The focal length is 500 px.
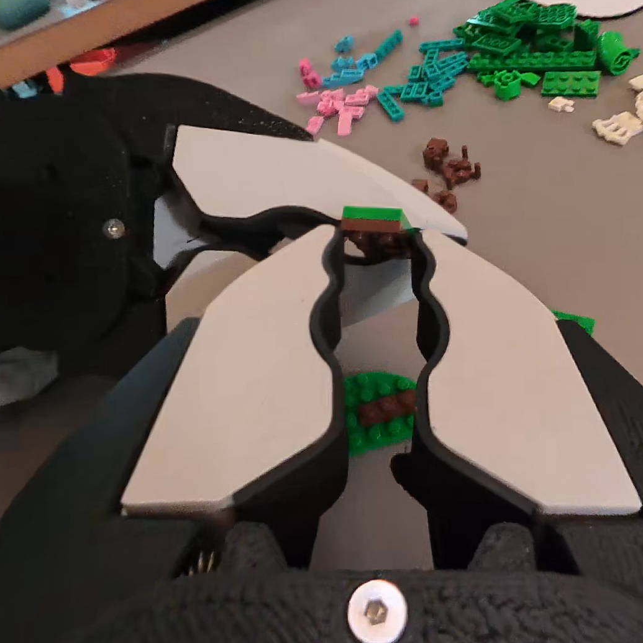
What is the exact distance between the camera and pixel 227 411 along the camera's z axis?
81 mm

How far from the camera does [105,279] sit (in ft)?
0.502

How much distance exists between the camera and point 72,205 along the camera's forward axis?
0.149 metres

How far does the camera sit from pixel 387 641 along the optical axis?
0.055 meters

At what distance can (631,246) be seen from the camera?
0.207 metres

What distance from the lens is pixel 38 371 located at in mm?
254

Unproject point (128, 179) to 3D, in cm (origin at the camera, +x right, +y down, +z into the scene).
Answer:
(-5.4, -4.3, 14.8)

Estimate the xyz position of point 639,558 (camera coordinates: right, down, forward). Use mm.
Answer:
(38, 27, 58)

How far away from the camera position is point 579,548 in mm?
59

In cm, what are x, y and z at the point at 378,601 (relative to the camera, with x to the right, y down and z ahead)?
(0.7, 2.8, 5.6)

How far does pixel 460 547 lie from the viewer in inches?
6.76

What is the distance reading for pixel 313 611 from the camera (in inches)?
2.13
